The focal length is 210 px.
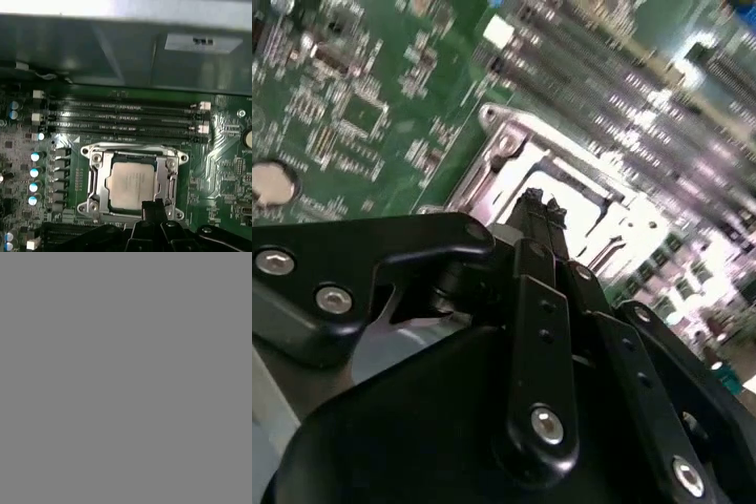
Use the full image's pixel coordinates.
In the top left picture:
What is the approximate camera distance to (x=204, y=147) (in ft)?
0.638

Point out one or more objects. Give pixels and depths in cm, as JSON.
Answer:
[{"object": "cpu cover", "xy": [169, 174], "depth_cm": 19.2}]

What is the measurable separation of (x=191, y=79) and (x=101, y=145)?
101 mm

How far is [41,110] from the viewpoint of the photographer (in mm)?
189

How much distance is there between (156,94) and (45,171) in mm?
130

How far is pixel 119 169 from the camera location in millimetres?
192

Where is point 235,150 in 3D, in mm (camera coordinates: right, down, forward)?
(105, 24, 192)

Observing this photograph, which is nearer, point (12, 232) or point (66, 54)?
point (66, 54)

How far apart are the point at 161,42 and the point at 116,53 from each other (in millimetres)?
31

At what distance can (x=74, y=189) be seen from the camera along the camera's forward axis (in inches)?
7.99

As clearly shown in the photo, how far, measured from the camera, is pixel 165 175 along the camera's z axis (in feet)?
0.625

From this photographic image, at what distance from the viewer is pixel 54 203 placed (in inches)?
7.81

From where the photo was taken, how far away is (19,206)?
207mm

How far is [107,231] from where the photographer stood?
0.104 m

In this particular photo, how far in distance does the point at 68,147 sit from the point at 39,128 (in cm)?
3.1

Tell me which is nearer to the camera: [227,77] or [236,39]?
[236,39]

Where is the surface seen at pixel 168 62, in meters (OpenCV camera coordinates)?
(0.024, -0.036, 0.118)

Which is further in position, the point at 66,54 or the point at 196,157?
the point at 196,157
